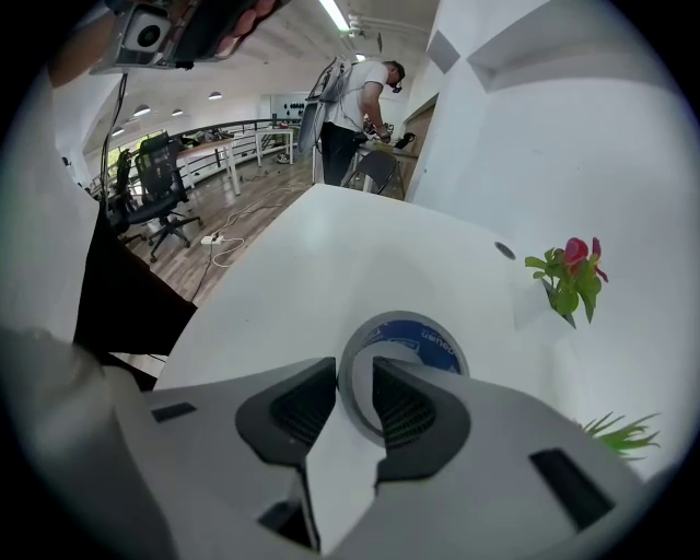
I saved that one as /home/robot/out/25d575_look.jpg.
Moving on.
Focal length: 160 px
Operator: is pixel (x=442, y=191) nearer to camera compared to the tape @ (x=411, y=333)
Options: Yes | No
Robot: No
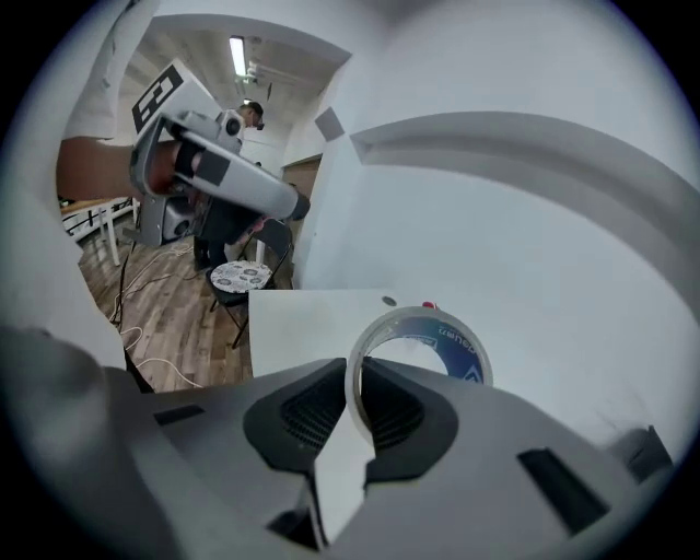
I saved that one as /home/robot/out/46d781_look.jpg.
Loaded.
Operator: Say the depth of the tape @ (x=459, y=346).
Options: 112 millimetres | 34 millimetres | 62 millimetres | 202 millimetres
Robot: 112 millimetres
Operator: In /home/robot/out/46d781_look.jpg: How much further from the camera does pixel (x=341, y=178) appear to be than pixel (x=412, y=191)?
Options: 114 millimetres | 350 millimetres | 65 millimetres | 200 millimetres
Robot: 350 millimetres
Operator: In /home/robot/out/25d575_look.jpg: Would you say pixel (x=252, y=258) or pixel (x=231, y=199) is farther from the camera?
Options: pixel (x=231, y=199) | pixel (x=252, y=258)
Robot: pixel (x=231, y=199)
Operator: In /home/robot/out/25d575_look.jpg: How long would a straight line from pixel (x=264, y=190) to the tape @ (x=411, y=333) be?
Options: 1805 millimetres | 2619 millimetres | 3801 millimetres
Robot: 2619 millimetres
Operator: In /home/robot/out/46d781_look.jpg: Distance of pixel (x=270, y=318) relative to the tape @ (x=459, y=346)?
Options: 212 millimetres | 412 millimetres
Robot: 412 millimetres
